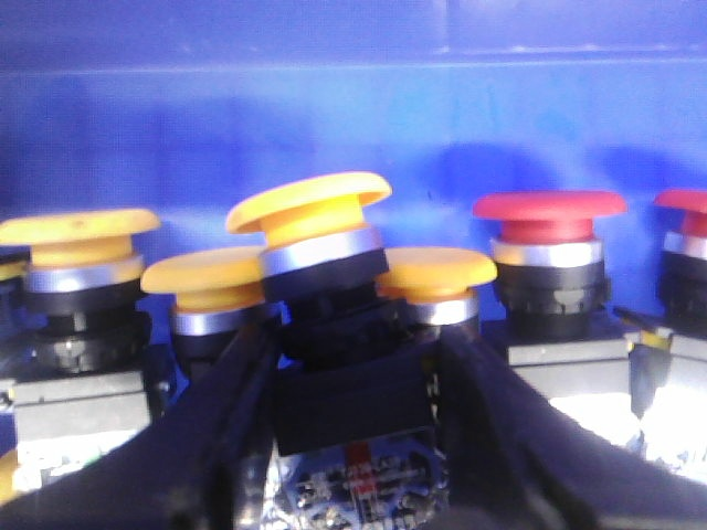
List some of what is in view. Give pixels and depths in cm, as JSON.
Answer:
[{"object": "tilted yellow button", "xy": [316, 210], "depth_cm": 11.5}]

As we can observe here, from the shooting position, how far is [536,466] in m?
0.069

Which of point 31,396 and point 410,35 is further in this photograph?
point 410,35

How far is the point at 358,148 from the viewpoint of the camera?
0.167 metres

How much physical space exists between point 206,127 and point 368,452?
0.105 meters

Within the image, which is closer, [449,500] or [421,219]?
[449,500]

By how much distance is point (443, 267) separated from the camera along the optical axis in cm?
13.6

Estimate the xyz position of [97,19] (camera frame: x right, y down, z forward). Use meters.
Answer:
(-0.075, -0.064, 0.159)

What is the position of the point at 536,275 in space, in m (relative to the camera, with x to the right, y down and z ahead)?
(0.047, 0.009, 0.142)

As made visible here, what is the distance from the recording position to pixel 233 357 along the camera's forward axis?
0.102 meters

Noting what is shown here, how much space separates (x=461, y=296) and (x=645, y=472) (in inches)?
2.95

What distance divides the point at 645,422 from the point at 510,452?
9.1cm

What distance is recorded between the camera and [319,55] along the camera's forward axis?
0.536 ft

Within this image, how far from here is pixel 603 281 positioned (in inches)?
5.71

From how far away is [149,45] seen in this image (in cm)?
16.0

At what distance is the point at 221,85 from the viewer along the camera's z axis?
0.533 ft

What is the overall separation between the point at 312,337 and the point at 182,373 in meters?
0.047
